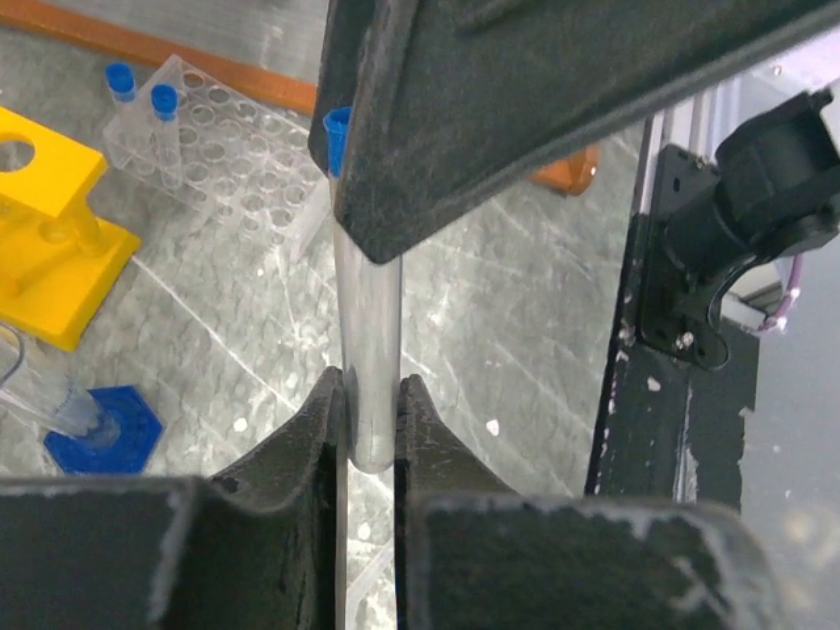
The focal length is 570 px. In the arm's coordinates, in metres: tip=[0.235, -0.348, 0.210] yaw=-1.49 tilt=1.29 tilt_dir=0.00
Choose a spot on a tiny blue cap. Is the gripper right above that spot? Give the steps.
Tiny blue cap: pixel (163, 95)
Spot straight below the gripper: (304, 475)
Gap right in the picture ~ -0.094 m
Gap up in the picture ~ 0.175 m
Picture right, in the arm's axes = (cos(yaw), sin(yaw)) = (cos(-1.49), sin(-1.49)) = (0.081, -0.997)
Picture up, in the arm's axes = (-sin(yaw), cos(yaw)) = (0.997, 0.081)
Move = gap right * picture right + gap up * picture up = -0.094 * (0.081, -0.997) + 0.175 * (0.997, 0.081) = (0.167, 0.108) m
Target = tip + move = (0.235, -0.348) + (0.167, 0.108) = (0.402, -0.240) m
Length of the move = sqrt(0.167**2 + 0.108**2) = 0.199 m
Lined up (within 0.02 m)? 0.199 >= 0.02, so no
